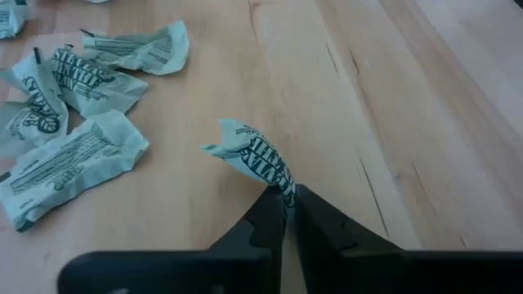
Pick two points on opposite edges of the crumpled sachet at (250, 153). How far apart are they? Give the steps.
Real size: about 3.5 cm
Opposite edges: (221, 134), (294, 183)
Size in pixels = sqrt((294 - 221)^2 + (183 - 134)^2) = 88 px
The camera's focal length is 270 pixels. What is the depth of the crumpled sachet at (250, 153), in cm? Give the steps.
Depth = focal length * real size / size in pixels = 270 * 3.5 / 88 = 10.7 cm
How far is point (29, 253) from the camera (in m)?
0.098
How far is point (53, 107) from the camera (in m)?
0.121
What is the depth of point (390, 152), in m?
0.124
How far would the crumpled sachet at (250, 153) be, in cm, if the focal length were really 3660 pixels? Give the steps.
Depth = focal length * real size / size in pixels = 3660 * 3.5 / 88 = 145.6 cm
